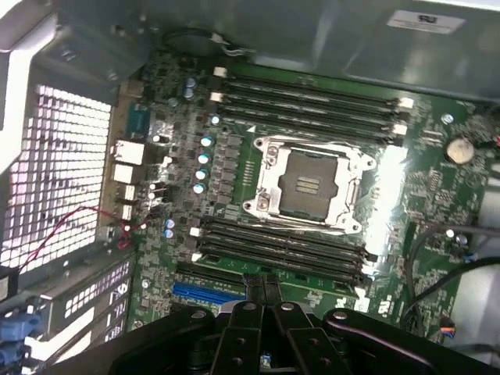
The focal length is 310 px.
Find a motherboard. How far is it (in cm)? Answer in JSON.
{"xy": [305, 179], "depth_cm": 26.4}
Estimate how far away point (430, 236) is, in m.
0.253
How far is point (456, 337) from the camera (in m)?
0.273
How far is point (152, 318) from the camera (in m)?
0.296
